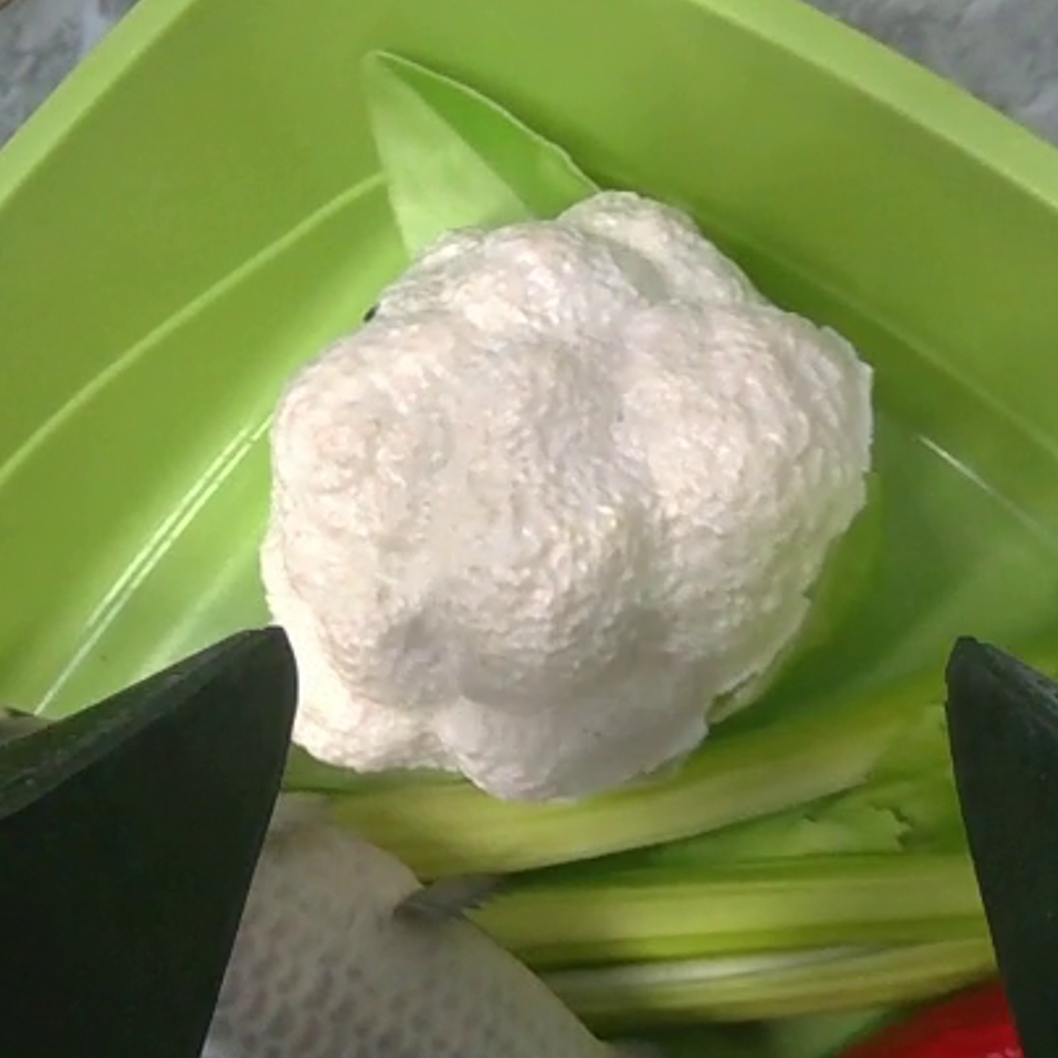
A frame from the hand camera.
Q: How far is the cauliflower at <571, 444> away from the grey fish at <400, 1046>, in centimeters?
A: 9.5
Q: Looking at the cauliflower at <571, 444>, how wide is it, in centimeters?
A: 8.8
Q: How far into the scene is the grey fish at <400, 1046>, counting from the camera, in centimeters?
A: 17.2
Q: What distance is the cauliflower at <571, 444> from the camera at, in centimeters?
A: 16.9
